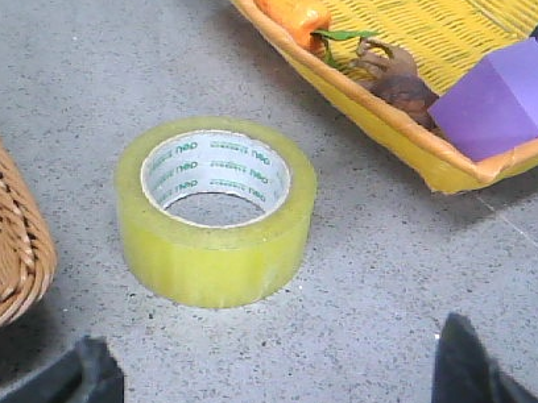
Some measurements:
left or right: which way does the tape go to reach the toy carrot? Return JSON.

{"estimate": "right"}

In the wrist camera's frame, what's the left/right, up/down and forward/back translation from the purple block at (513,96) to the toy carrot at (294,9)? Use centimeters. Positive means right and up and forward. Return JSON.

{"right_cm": -13.1, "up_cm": 9.3, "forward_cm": 11.3}

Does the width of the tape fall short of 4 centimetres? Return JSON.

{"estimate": false}

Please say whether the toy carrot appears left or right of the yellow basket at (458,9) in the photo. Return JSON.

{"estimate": "left"}

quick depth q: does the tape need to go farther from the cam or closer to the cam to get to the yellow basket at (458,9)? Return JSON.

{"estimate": "farther"}

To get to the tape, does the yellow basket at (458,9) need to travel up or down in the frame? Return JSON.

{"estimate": "down"}

